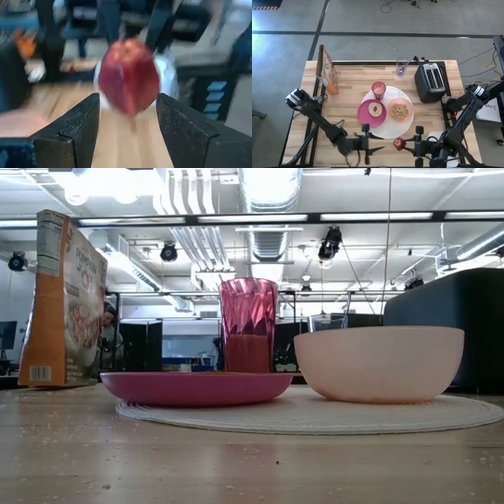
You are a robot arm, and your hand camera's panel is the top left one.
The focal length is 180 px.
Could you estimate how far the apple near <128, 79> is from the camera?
15.1 centimetres
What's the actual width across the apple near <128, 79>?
5.4 centimetres
